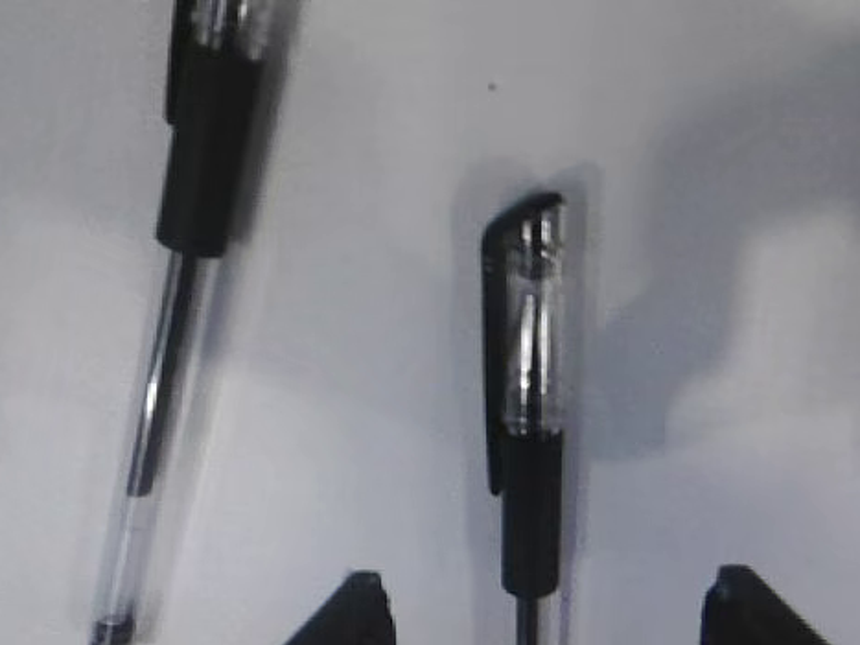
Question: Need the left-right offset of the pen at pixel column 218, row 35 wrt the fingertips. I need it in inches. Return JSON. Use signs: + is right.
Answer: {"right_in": -1.7}

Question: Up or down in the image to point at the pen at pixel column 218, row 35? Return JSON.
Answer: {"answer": "up"}

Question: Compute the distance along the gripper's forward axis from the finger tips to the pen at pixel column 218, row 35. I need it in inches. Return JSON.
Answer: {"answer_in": 1.5}

